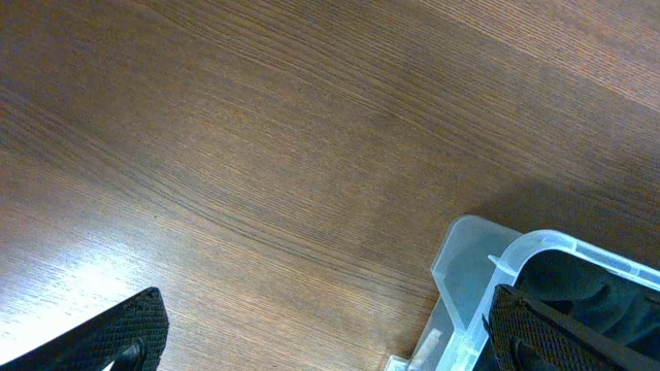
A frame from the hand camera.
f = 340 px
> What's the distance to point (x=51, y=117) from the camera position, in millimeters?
319 mm
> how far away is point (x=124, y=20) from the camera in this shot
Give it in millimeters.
306 mm
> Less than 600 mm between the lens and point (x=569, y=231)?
yes
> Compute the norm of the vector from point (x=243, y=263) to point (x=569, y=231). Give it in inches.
13.0 in
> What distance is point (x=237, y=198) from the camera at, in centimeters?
33.0 cm
